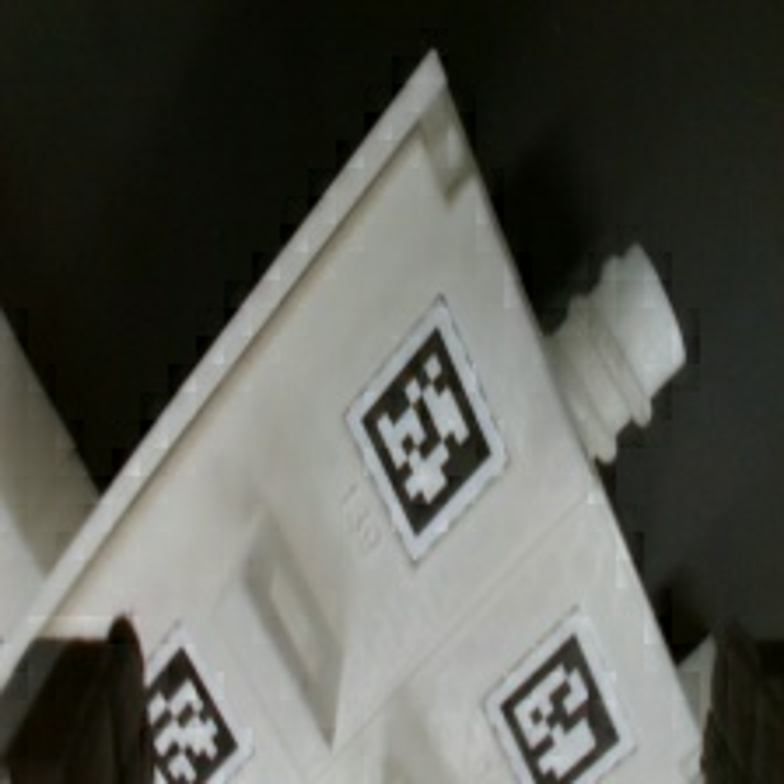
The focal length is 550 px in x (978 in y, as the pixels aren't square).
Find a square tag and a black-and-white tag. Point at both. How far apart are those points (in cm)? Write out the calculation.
Square tag: at (428, 439), depth ≈ 11.6 cm
Black-and-white tag: at (194, 740), depth ≈ 13.5 cm
Offset in the image plane ≈ 7.0 cm
Depth offset = 13.5 − 11.6 = 1.9 cm
Straight-line distance = √(offset in the image plane² + depth offset²) = √(7.0² + 1.9²) = 7.3 cm
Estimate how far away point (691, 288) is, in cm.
16.5
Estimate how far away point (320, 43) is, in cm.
15.8
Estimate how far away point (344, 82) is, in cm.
15.9
